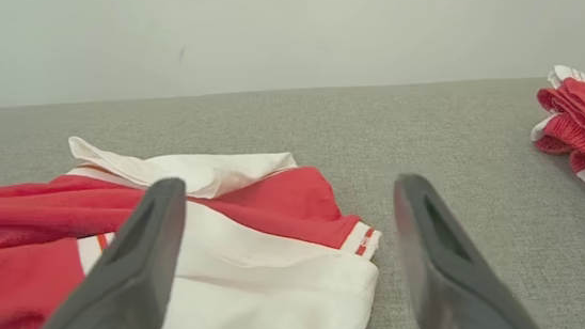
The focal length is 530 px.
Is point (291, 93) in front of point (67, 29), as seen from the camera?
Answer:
Yes
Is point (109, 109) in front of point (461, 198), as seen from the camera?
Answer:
No
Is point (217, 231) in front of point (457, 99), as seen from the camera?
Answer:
Yes
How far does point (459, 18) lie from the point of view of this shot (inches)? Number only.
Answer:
25
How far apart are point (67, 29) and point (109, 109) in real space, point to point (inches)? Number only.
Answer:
10
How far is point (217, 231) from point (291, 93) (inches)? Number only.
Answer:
11
